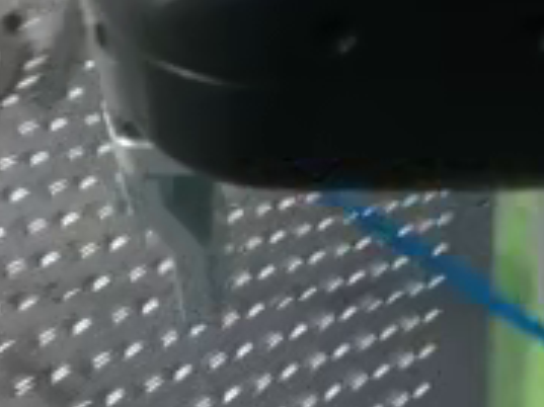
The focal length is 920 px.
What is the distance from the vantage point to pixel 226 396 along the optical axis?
336mm

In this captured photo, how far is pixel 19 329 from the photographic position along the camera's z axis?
1.034 ft

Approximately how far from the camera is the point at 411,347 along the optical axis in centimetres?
39.0

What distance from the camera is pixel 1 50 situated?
226 millimetres

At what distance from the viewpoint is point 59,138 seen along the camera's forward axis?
368 mm

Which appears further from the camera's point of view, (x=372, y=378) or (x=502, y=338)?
(x=502, y=338)

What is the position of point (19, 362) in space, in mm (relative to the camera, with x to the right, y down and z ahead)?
(-83, 53, 308)

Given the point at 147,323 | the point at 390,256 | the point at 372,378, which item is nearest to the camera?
the point at 147,323

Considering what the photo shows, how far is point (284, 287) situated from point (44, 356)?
105mm

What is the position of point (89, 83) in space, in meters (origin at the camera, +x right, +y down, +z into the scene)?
(-0.075, -0.049, 0.391)

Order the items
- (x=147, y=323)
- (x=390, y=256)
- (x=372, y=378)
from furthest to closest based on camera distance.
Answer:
(x=390, y=256) → (x=372, y=378) → (x=147, y=323)

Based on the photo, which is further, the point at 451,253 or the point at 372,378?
the point at 451,253

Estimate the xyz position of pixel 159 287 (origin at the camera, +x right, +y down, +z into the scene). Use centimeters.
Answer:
(-4.3, 3.2, 35.0)

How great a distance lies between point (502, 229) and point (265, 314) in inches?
6.17

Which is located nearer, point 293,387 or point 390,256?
point 293,387

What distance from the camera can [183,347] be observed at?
13.36 inches

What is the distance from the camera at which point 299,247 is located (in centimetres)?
39.3

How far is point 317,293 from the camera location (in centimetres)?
38.3

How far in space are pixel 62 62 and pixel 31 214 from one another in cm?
12.7

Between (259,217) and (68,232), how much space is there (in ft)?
0.278

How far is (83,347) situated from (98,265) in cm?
3.5

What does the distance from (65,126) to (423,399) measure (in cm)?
18.3

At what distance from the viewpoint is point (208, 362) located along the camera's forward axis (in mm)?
342
